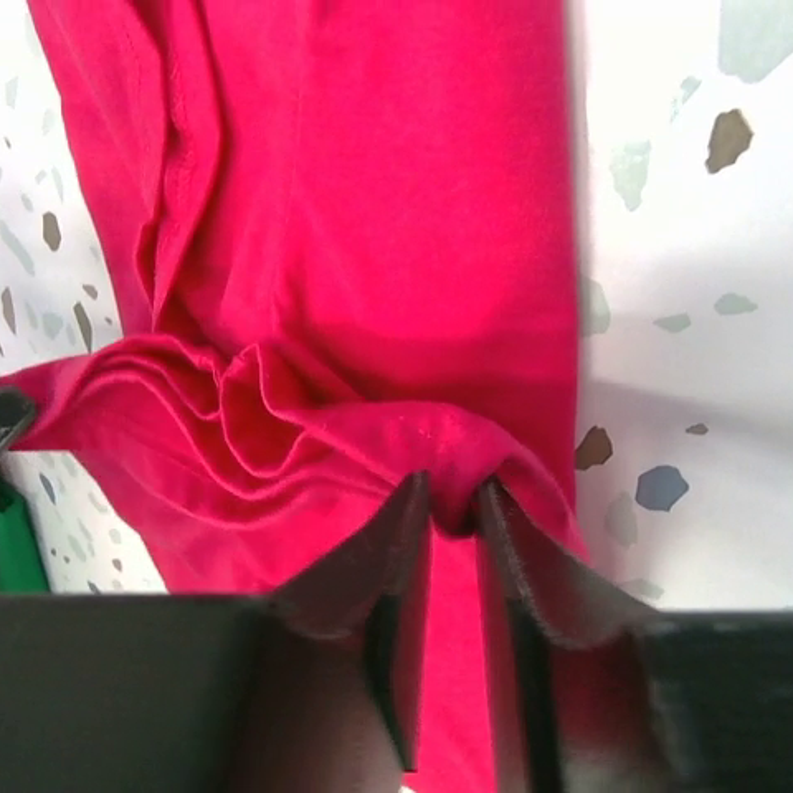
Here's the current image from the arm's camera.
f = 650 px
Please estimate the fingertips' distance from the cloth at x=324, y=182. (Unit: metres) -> That's about 0.091 m.
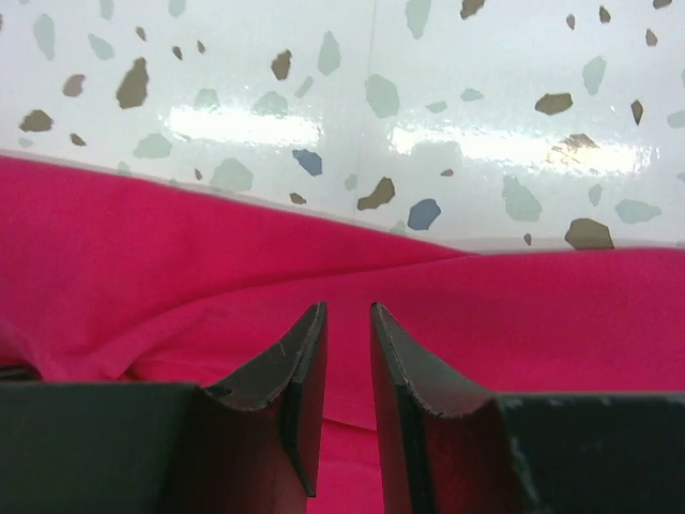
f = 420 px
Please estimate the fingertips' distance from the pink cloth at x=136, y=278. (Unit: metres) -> That's about 0.125 m.
